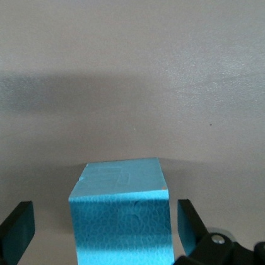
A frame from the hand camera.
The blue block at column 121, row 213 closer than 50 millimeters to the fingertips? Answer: yes
